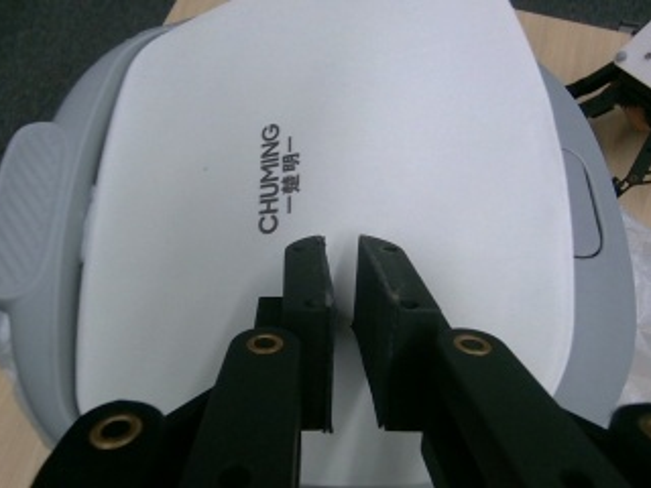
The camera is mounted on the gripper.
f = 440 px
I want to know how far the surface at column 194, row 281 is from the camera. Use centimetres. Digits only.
14.1
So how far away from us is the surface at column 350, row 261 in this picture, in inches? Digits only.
5.1
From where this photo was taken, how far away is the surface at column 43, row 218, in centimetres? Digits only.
14.4
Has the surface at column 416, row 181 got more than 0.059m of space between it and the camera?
Yes.
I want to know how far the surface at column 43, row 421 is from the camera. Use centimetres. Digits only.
13.0
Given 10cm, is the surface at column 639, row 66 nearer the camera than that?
No.
